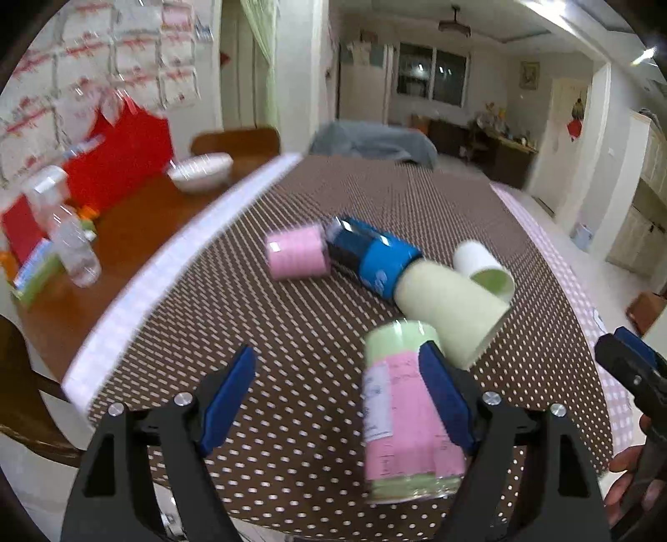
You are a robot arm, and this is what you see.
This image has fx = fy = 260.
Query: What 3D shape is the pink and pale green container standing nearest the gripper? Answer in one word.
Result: Cylinder
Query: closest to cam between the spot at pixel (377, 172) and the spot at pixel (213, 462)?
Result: The spot at pixel (213, 462) is in front.
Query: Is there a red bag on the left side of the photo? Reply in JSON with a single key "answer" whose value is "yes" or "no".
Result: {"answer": "yes"}
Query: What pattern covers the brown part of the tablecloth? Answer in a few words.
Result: Small white dots
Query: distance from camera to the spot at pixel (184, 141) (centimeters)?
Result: I'd say 102.0 cm.
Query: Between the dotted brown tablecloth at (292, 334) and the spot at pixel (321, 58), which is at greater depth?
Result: the spot at pixel (321, 58)
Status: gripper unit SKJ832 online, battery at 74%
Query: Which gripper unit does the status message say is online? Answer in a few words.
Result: Unit SKJ832
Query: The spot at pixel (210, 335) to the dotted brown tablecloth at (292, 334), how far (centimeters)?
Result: The distance is about 8.9 cm.
